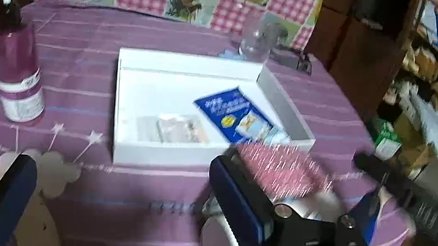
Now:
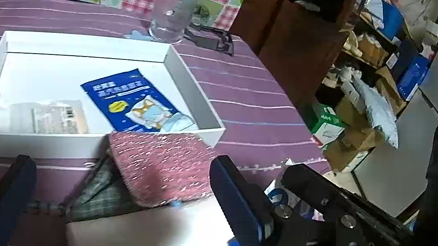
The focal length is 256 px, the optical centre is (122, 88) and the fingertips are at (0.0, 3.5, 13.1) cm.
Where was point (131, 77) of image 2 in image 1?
[234, 95]
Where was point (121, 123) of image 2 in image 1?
[233, 135]
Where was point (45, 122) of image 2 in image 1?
[172, 135]
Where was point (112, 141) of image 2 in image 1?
[240, 152]
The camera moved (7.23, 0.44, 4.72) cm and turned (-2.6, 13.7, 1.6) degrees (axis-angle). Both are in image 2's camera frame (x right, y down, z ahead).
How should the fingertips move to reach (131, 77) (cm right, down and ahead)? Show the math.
In image 1: (234, 95)
Lens distortion: too large to triangulate
Estimated depth: about 37.4 cm
Right of the camera = (x - centre x) * depth / focal length = (131 - 122) * 37.4 / 256 = 1.3 cm
Down from the camera = (y - centre y) * depth / focal length = (77 - 88) * 37.4 / 256 = -1.6 cm
From the fingertips = (right, down, depth) - fingertips = (1.3, -1.6, 37.4) - (0.0, 3.5, 13.1) = (1.3, -5.1, 24.3) cm
Between the fingers? no
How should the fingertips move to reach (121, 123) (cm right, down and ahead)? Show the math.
In image 1: (233, 135)
Lens distortion: too large to triangulate
Estimated depth: about 29.7 cm
Right of the camera = (x - centre x) * depth / focal length = (121 - 122) * 29.7 / 256 = -0.1 cm
Down from the camera = (y - centre y) * depth / focal length = (123 - 88) * 29.7 / 256 = 4.1 cm
From the fingertips = (right, down, depth) - fingertips = (-0.1, 4.1, 29.7) - (0.0, 3.5, 13.1) = (-0.1, 0.6, 16.6) cm
Between the fingers? no
